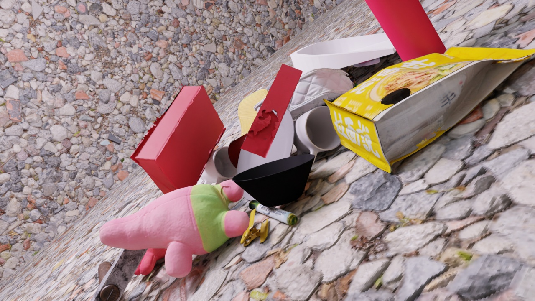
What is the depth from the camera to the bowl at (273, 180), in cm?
55.6
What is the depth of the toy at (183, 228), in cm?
60.7
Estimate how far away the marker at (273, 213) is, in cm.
56.0
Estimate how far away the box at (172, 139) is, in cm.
88.0
